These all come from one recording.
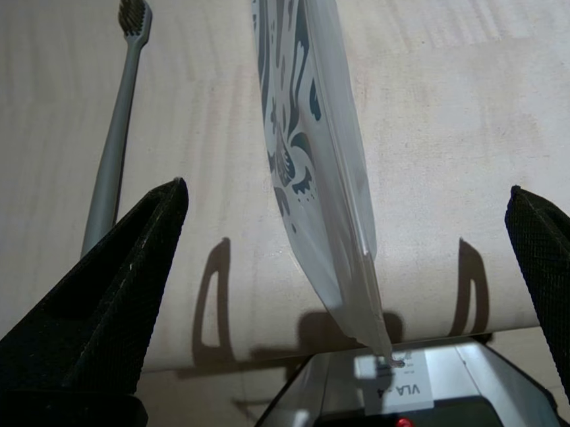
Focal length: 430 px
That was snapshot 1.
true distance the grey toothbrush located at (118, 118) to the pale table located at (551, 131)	0.20 m
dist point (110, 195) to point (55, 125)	0.05 m
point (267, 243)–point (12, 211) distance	0.12 m
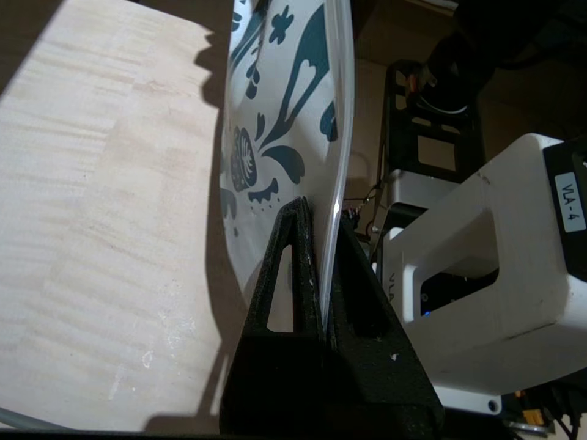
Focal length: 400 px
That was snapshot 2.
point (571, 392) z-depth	0.43 m
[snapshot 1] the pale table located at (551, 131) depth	0.19 m
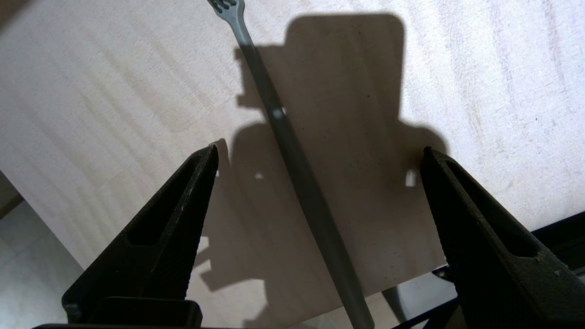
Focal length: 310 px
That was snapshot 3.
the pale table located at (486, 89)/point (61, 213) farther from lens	Point (61, 213)
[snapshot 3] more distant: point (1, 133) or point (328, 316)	Point (1, 133)
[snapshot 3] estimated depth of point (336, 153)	0.13 m
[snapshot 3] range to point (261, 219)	0.12 m
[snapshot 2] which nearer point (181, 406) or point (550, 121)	Point (181, 406)
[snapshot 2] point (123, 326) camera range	0.23 m
